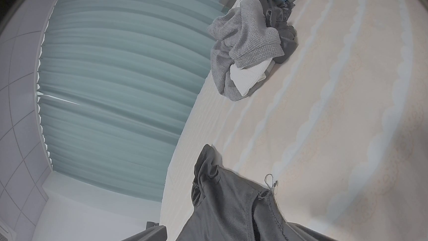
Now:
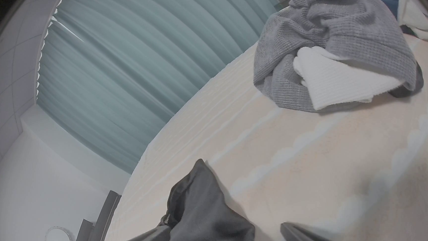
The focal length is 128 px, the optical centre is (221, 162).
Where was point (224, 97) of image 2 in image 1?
[210, 107]
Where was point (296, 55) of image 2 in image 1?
[229, 71]
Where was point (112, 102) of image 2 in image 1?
[125, 145]
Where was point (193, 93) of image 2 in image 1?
[188, 112]
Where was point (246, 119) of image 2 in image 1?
[222, 115]
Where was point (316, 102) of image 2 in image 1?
[242, 93]
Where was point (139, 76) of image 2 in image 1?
[140, 115]
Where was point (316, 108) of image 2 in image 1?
[243, 95]
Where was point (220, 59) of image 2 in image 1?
[199, 76]
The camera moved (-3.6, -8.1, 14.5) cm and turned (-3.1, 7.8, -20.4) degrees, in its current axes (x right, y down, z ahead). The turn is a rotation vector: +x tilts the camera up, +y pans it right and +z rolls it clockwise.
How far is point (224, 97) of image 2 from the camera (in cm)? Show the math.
Same point in image 1: (210, 107)
Lens distortion: too large to triangulate
Depth ≈ 36.1 cm
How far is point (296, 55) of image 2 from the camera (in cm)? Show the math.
Same point in image 1: (229, 71)
Lens distortion: too large to triangulate
Depth ≈ 12.6 cm
